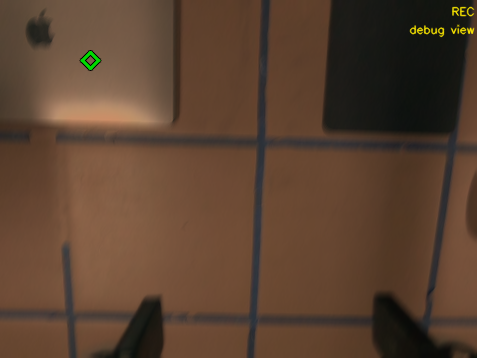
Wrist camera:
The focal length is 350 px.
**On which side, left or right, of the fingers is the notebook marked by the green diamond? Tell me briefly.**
Left, I think.

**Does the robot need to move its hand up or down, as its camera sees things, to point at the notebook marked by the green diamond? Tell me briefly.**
The answer is up.

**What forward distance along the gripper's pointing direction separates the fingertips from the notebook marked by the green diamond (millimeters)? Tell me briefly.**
Something like 258 millimeters.

